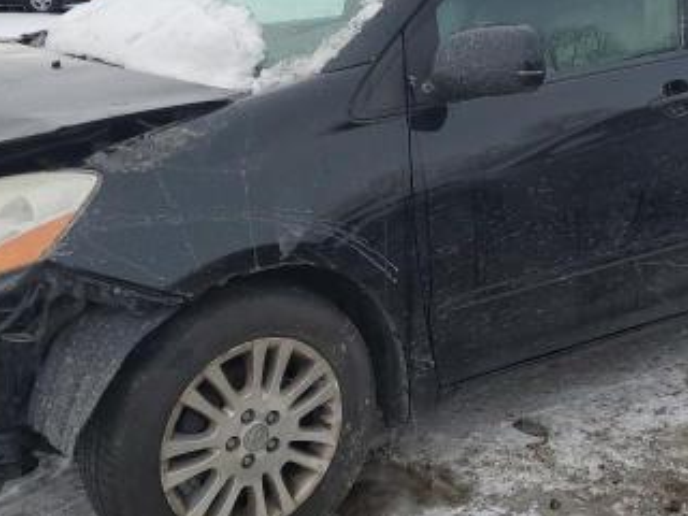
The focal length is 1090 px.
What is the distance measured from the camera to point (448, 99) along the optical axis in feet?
9.61

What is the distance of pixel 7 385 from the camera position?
2.64m

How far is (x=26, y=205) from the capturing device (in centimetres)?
254

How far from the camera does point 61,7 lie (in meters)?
19.1

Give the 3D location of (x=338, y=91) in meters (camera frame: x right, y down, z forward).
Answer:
(-0.01, -0.43, 2.82)

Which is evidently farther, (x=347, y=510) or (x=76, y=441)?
(x=347, y=510)

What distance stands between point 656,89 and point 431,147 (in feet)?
2.88

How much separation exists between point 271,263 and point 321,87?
0.48 m

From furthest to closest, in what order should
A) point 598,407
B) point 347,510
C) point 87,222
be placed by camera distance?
point 598,407 → point 347,510 → point 87,222

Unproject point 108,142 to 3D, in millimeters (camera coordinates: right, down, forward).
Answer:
(-575, -282, 2676)

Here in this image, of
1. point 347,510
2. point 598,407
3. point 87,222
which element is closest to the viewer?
point 87,222

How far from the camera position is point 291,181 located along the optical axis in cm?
273

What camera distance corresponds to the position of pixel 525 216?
314 centimetres

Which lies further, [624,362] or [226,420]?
[624,362]

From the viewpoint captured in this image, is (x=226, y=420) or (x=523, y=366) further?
(x=523, y=366)

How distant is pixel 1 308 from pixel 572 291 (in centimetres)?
169

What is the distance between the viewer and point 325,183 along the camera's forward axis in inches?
110

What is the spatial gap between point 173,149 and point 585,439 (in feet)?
5.72

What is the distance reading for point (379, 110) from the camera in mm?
2874

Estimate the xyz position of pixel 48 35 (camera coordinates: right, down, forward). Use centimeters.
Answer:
(-103, -78, 383)

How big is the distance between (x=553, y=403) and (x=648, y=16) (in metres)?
1.37

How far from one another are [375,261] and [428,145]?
1.15 ft

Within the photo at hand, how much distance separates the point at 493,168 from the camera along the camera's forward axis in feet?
10.0
